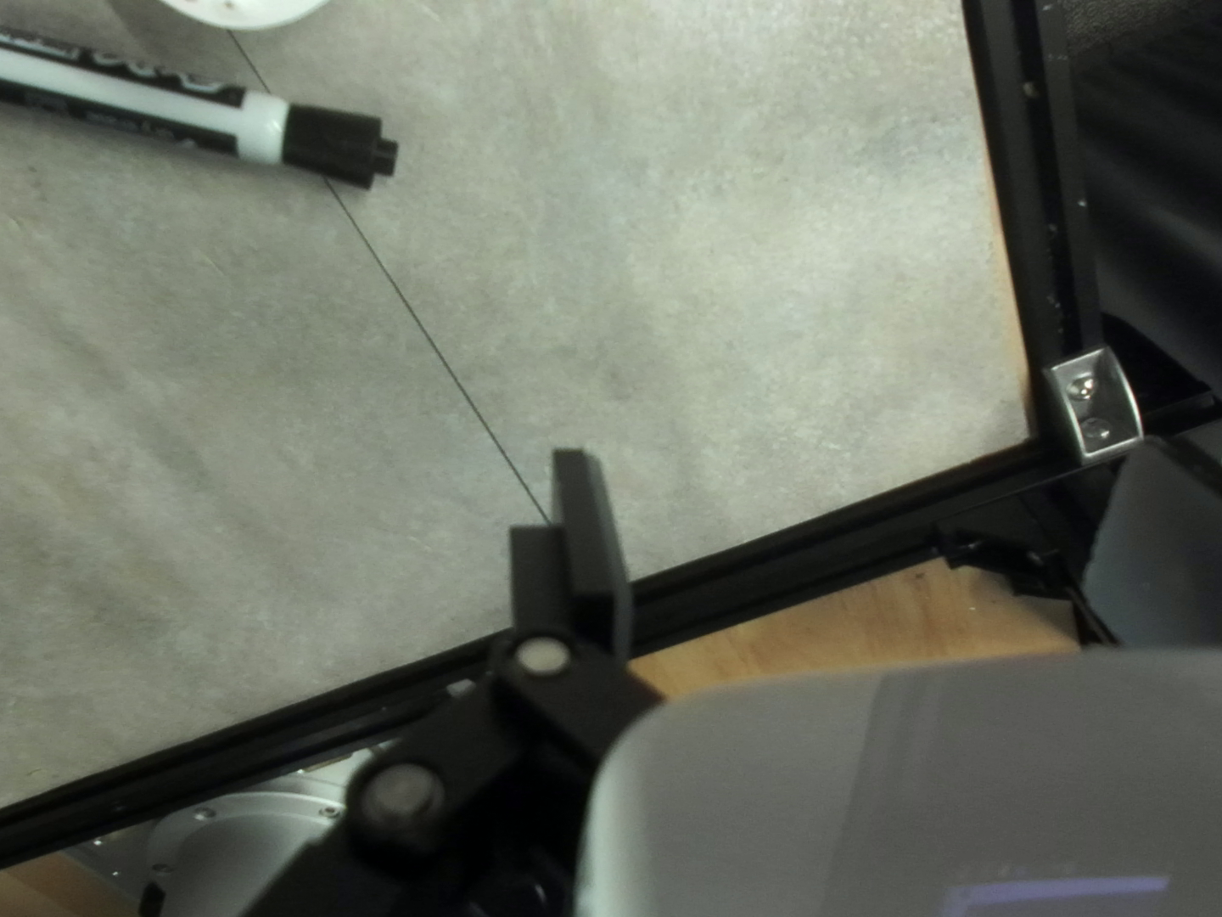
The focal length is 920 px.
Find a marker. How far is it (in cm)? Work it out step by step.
Pixel: (107, 84)
Endpoints: (125, 131), (141, 64)
Span in the image = √((141 - 125)² + (131 - 64)²) = 69 px
Actual span ≈ 1.5 cm
Distance from the camera = focal length · actual span / span in the image = 920 · 1.5 / 69 = 20.0 cm
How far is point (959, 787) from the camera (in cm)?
7.1
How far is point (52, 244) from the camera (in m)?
0.24
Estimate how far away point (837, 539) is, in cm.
30.5
